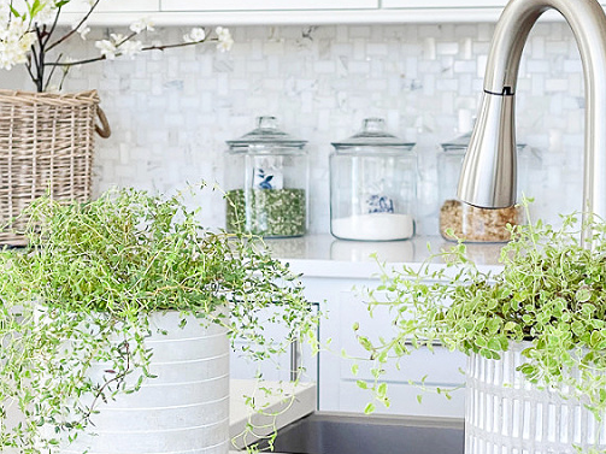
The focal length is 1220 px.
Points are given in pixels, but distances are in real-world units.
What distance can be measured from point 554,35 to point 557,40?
14 mm

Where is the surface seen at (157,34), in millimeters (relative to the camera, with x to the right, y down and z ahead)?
(-393, -520, 3285)

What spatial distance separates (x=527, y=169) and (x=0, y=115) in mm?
1281

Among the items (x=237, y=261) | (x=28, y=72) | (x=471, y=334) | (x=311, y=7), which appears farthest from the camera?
(x=28, y=72)

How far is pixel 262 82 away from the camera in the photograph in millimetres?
3224

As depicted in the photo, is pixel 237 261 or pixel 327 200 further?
pixel 327 200

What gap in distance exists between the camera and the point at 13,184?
288 centimetres

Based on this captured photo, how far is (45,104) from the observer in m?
2.86

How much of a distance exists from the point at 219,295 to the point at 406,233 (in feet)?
6.81

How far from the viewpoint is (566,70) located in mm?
3016

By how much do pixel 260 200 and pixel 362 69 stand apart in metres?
0.44

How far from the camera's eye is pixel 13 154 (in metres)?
2.86

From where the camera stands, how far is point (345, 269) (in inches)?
101

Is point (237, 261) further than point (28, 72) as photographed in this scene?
No

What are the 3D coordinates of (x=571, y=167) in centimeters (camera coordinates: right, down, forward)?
(66, -15, 303)

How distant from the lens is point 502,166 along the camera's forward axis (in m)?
1.03

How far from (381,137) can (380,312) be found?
1.91 ft

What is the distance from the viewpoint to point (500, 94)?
1.04 meters

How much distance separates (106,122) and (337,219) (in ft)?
2.12

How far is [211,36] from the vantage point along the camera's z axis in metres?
3.22

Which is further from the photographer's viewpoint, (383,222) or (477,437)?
(383,222)

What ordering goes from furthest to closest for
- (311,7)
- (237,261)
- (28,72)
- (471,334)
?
(28,72), (311,7), (237,261), (471,334)

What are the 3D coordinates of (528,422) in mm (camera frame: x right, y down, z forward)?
(149, 129, 814)
